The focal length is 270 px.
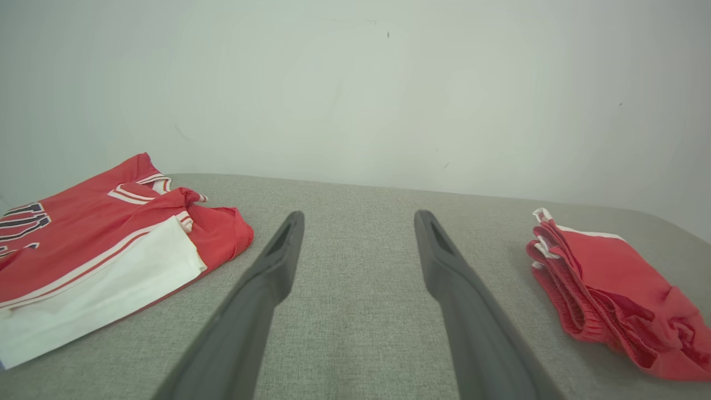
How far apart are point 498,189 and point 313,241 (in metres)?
0.560

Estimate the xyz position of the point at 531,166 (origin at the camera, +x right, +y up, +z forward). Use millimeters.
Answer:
(427, 109, 652)

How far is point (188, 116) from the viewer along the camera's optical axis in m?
0.541

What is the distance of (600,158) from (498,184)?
0.266 meters

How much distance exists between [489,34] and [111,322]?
694 mm

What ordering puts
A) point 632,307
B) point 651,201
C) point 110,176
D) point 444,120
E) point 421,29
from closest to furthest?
point 632,307 → point 110,176 → point 421,29 → point 444,120 → point 651,201

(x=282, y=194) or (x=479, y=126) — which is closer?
(x=282, y=194)

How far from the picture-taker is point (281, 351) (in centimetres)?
19.3

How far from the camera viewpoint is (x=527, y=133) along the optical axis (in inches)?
24.09

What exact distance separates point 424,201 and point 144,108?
584 millimetres

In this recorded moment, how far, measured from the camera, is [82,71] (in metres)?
0.486

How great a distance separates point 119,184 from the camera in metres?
0.359

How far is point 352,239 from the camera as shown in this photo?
12.17 inches

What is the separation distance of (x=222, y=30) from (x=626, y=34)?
0.814 metres

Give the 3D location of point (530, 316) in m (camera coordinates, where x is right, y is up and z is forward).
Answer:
(0.160, -0.098, 0.244)

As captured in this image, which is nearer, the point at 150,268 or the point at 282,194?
the point at 150,268

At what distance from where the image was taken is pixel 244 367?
0.063 metres

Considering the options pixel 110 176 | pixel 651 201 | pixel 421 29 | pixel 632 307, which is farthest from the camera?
pixel 651 201

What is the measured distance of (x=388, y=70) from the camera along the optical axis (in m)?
0.531

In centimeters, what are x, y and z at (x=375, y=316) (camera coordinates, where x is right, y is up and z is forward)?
(1.5, -8.9, 22.4)

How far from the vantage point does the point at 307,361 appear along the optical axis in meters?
0.189

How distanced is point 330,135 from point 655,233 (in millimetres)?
636

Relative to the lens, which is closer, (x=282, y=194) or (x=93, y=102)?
(x=282, y=194)
